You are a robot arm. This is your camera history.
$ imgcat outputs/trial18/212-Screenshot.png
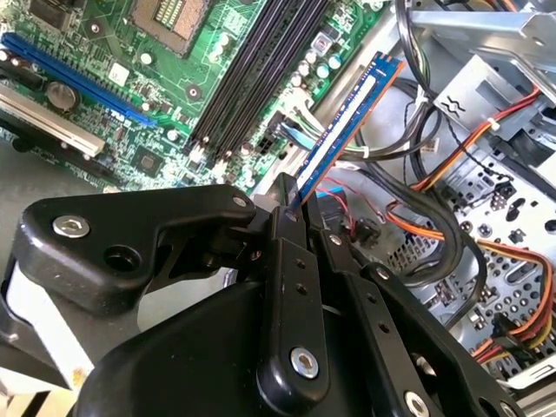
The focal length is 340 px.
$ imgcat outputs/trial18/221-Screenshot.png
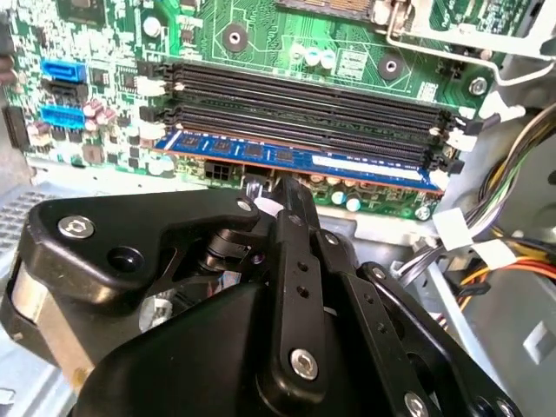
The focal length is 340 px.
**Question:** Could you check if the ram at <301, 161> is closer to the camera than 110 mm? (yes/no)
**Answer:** No.

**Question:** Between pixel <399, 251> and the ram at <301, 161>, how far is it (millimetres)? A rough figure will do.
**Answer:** 114 mm.

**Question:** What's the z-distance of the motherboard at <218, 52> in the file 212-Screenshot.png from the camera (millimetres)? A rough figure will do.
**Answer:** 242 mm.

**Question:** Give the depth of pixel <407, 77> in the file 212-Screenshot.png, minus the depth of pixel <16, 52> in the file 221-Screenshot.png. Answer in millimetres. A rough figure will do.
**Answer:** 91 mm.

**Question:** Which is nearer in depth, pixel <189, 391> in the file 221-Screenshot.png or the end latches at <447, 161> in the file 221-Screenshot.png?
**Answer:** Pixel <189, 391> in the file 221-Screenshot.png.

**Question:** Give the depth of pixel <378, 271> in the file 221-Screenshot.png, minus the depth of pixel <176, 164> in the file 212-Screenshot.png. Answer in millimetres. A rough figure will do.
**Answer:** -166 mm.

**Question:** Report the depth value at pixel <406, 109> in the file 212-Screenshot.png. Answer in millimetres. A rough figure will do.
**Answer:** 270 mm.

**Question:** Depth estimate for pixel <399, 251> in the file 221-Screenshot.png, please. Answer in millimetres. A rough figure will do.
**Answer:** 234 mm.

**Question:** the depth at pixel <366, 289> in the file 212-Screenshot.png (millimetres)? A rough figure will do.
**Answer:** 95 mm.

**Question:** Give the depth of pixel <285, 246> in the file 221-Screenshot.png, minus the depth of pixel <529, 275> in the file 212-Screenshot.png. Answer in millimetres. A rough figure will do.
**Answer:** -116 mm.

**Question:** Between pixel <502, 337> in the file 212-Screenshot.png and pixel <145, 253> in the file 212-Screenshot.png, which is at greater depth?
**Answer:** Pixel <502, 337> in the file 212-Screenshot.png.

